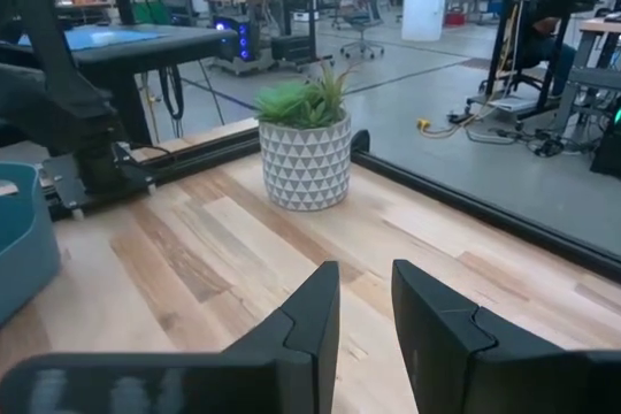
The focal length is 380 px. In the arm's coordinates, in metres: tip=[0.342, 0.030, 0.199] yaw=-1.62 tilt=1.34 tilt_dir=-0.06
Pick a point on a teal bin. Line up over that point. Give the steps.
Teal bin: at (10, 258)
Where the gripper would land: below the picture
Error right in the picture ≈ -0.321 m
Error up in the picture ≈ 0.194 m
Picture right, in the arm's axes = (cos(yaw), sin(yaw)) = (cos(-1.62), sin(-1.62)) = (-0.049, -0.999)
Picture up, in the arm's axes = (-sin(yaw), cos(yaw)) = (0.999, -0.049)
Move = error right × picture right + error up × picture up = -0.321 × (-0.049, -0.999) + 0.194 × (0.999, -0.049) = (0.210, 0.311) m
New position = tip + move = (0.342, 0.030) + (0.210, 0.311) = (0.552, 0.341) m
Distance to move = √(0.210² + 0.311²) = 0.375 m
Lined up already (within 0.02 m)? 0.375 ≥ 0.02, so no
